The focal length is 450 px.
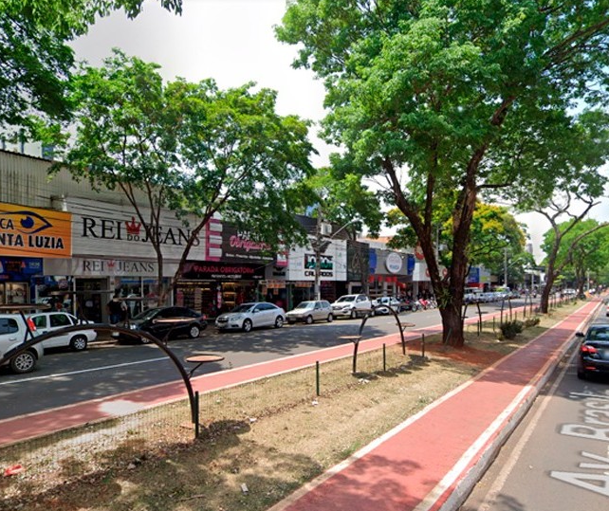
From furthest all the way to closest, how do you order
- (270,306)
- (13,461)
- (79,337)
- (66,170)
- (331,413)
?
(270,306) → (66,170) → (79,337) → (331,413) → (13,461)

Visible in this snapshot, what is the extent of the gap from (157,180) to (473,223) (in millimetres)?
22667

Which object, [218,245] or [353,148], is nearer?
[353,148]

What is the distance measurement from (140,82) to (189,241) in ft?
23.2

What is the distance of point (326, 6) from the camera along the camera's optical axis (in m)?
13.9

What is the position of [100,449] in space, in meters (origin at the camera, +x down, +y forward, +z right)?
(2.62, 5.98, -2.76)

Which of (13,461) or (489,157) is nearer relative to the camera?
(13,461)

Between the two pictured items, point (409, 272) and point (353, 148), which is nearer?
point (353, 148)

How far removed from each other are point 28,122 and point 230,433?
46.8 feet

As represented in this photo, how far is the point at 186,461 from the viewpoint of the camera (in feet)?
18.6

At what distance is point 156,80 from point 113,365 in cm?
1141

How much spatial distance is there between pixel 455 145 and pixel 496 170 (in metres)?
8.61

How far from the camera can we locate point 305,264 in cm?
3506

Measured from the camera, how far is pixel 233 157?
65.1ft

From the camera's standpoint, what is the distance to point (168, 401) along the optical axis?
8766 millimetres

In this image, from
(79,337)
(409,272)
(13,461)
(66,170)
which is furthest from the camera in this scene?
(409,272)

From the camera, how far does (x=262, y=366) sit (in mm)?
12991

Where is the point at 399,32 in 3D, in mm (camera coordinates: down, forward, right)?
(-6144, 12474, 2626)

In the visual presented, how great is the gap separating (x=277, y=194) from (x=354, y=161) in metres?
9.21

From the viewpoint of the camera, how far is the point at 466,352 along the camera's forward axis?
15338 millimetres

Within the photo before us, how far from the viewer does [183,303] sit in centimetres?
2673

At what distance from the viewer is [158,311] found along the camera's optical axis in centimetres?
1881

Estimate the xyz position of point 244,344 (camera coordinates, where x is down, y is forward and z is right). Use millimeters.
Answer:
(3567, 17837, -2411)
